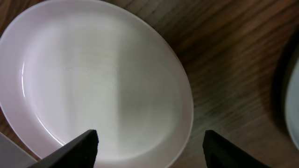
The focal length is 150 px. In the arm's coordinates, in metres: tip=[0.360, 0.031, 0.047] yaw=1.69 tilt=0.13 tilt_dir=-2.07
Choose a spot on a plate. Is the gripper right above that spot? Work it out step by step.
Plate: pixel (93, 80)
Spot straight below the gripper: (154, 99)
Error right in the image: about -0.059 m
Error up in the image: about 0.017 m
Image right, in the arm's axes = (cos(yaw), sin(yaw)) = (cos(1.69), sin(1.69)) = (-0.119, 0.993)
Image up, in the arm's axes = (-sin(yaw), cos(yaw)) = (-0.993, -0.119)
Move = error right * image right + error up * image up = -0.059 * (-0.119, 0.993) + 0.017 * (-0.993, -0.119) = (-0.010, -0.061) m
Goal = tip + move = (0.360, 0.031) + (-0.010, -0.061) = (0.350, -0.030) m
Distance to move = sqrt((-0.010)^2 + (-0.061)^2) = 0.062 m
Lined up (within 0.02 m)? 0.062 >= 0.02, so no
